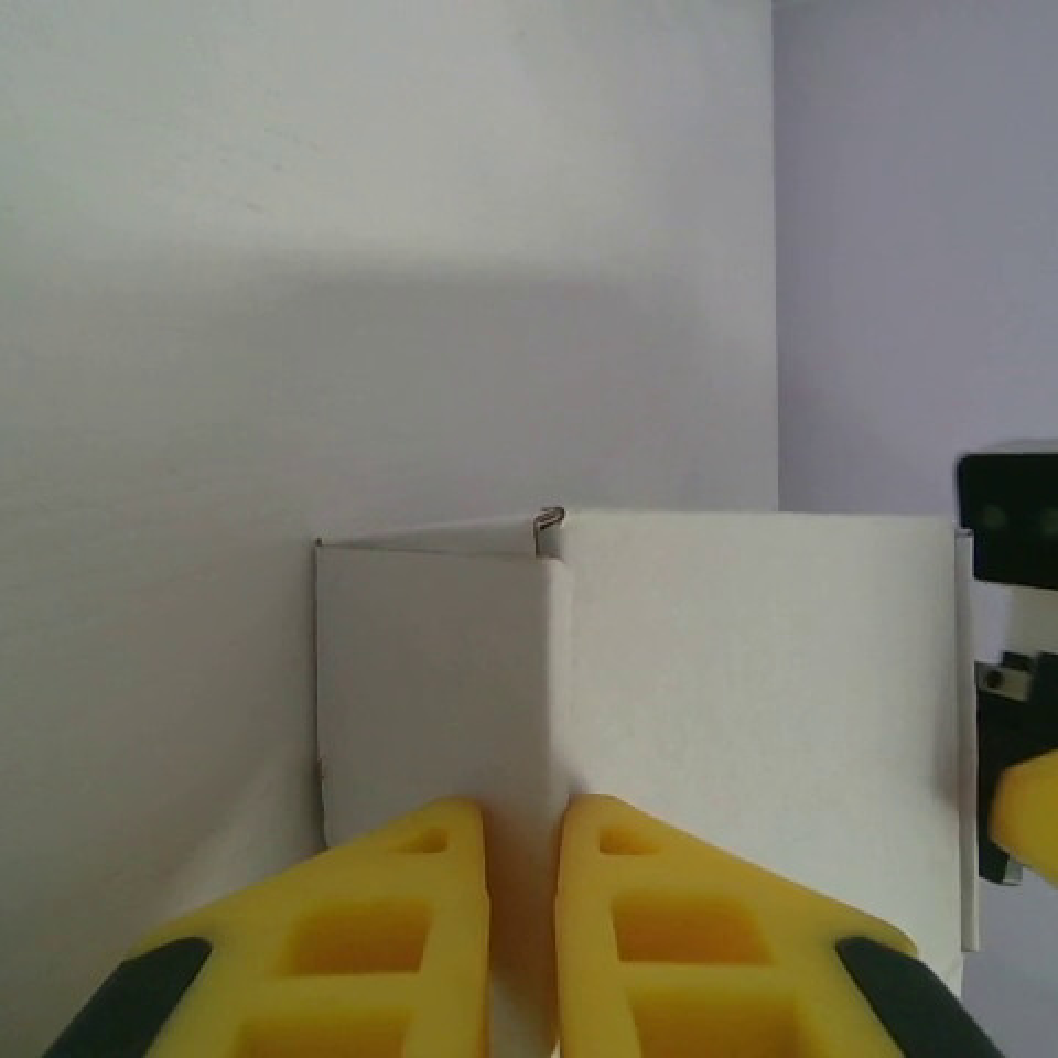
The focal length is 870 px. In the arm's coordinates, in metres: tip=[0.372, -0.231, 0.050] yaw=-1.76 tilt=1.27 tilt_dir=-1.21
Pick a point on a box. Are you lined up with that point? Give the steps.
Box: pixel (759, 662)
Spot straight below the gripper: (265, 821)
Offset right in the picture ≈ 0.040 m
Offset up in the picture ≈ 0.017 m
Picture right, in the arm's axes = (cos(yaw), sin(yaw)) = (cos(-1.76), sin(-1.76)) = (-0.188, -0.982)
Picture up, in the arm's axes = (-sin(yaw), cos(yaw)) = (0.982, -0.188)
Move = offset right · picture right + offset up · picture up = 0.040 · (-0.188, -0.982) + 0.017 · (0.982, -0.188) = (0.009, -0.042) m
Goal = tip + move = (0.372, -0.231) + (0.009, -0.042) = (0.381, -0.273) m
Length of the move = √(0.009² + (-0.042)²) = 0.043 m
Lined up (within 0.02 m)? 0.043 ≥ 0.02, so no
